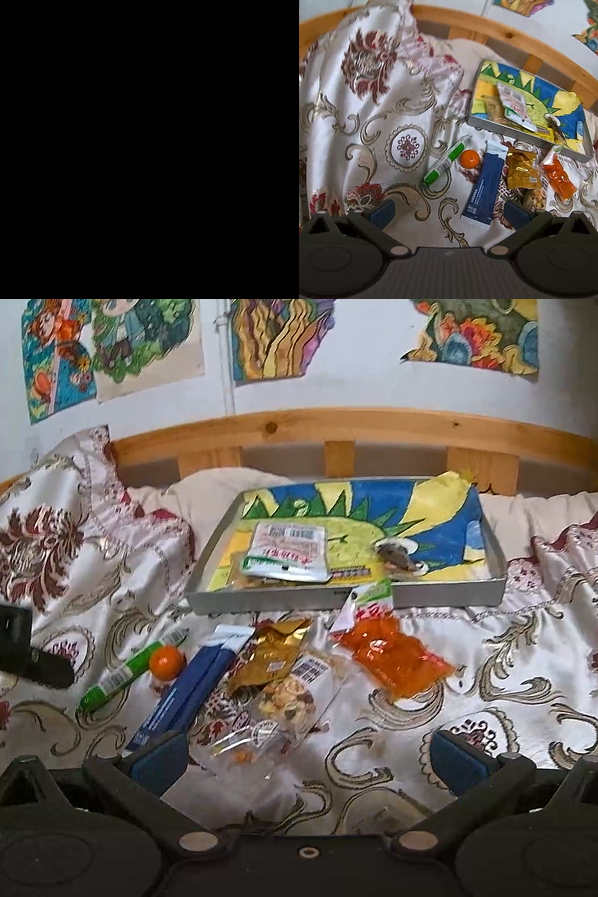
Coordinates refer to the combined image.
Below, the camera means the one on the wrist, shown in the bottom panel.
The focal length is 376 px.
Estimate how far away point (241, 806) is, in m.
0.20
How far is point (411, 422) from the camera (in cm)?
47.1
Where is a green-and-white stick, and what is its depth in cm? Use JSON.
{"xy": [129, 672], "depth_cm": 33.2}
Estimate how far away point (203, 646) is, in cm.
35.9
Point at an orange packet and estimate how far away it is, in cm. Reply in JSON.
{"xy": [387, 658], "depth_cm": 31.5}
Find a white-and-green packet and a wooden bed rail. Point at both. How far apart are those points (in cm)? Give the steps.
White-and-green packet: pixel (288, 551), depth ≈ 43.2 cm
Wooden bed rail: pixel (354, 431), depth ≈ 50.0 cm
Difference in the image plane ≈ 23.3 cm
Depth difference = 50.0 - 43.2 = 6.8 cm
Total distance = √(difference in the image plane² + depth difference²) = √(23.3² + 6.8²) = 24.3 cm
